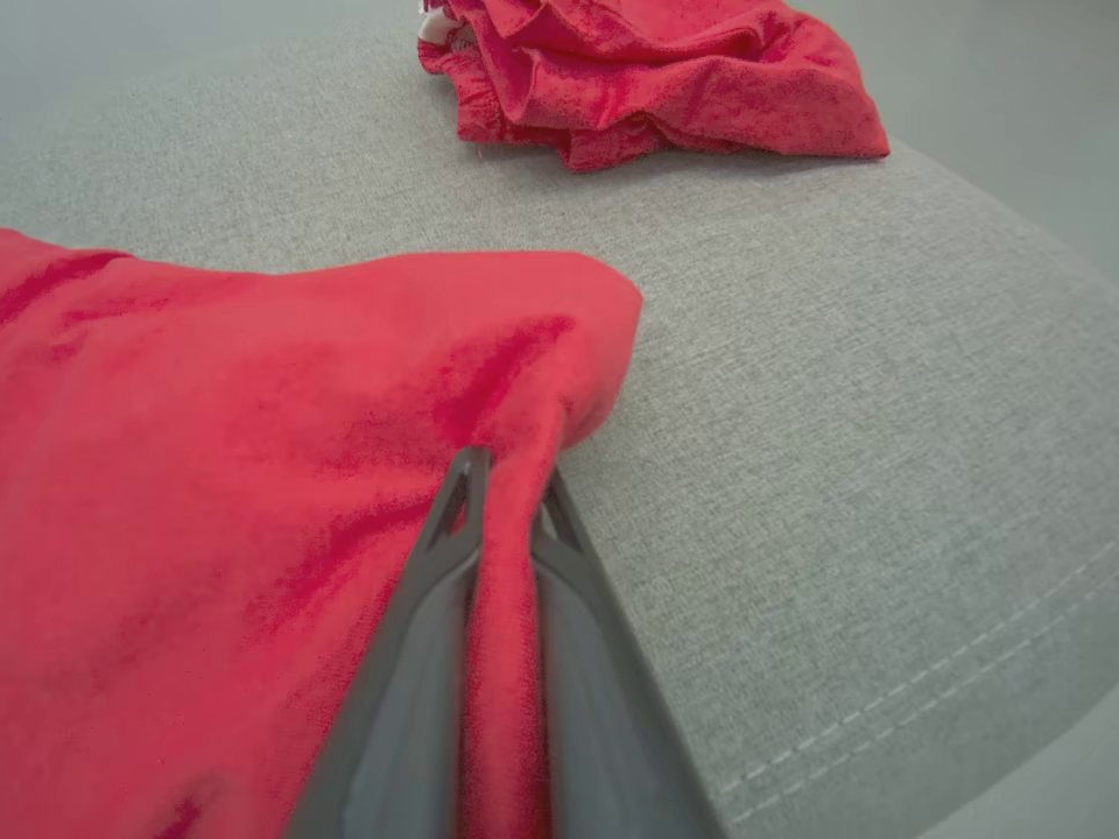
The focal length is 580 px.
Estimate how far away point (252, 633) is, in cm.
10.3
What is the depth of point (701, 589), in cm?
12.2
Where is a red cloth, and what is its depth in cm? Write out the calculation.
Pixel: (609, 79)
Edges: (455, 85), (861, 85)
Size in pixels = 861 - 455 = 406 px
Real size ≈ 14.5 cm
Depth = focal length * real size / size in pixels = 580 * 14.5 / 406 = 20.7 cm
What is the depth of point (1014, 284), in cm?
16.5
